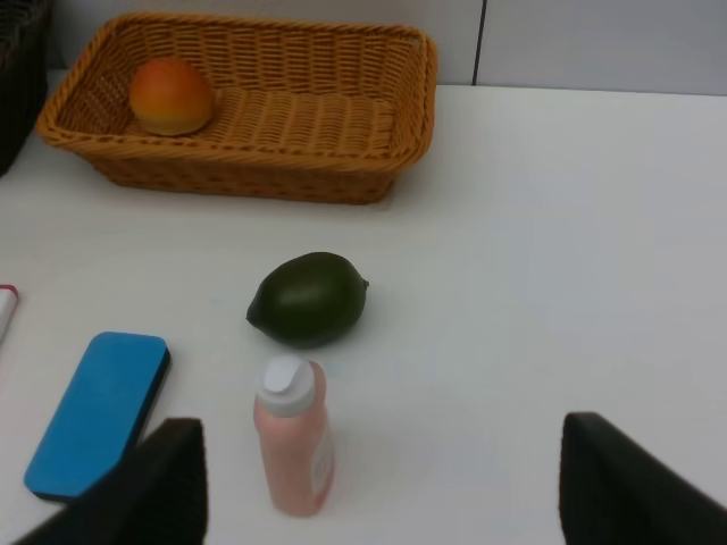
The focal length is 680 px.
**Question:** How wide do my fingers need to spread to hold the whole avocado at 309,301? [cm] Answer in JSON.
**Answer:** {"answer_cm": 6.4}

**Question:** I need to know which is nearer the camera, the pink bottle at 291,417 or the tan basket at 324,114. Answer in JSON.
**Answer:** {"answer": "pink bottle"}

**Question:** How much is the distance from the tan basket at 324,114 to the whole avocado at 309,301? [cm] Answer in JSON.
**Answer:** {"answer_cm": 24.2}

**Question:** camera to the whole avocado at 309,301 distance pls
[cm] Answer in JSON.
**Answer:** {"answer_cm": 42.0}

